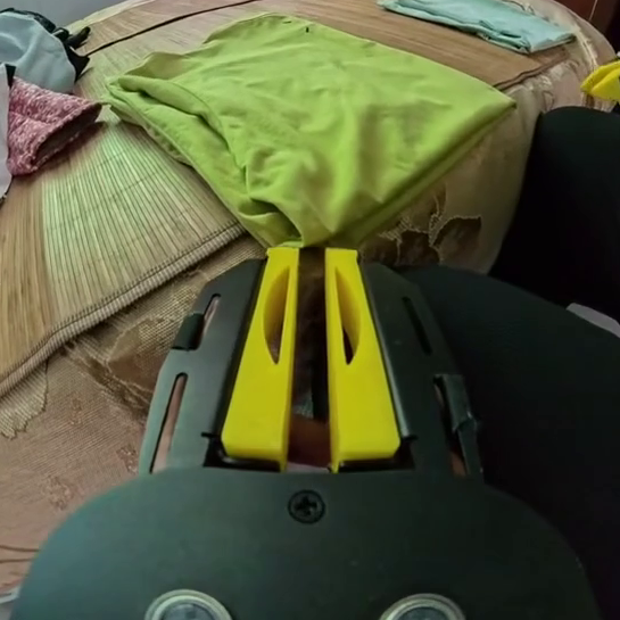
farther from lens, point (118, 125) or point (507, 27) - Point (507, 27).
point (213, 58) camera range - 0.377m.
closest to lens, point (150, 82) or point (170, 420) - Point (170, 420).
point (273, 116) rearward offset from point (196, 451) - 0.193m.
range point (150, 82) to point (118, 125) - 0.094m.
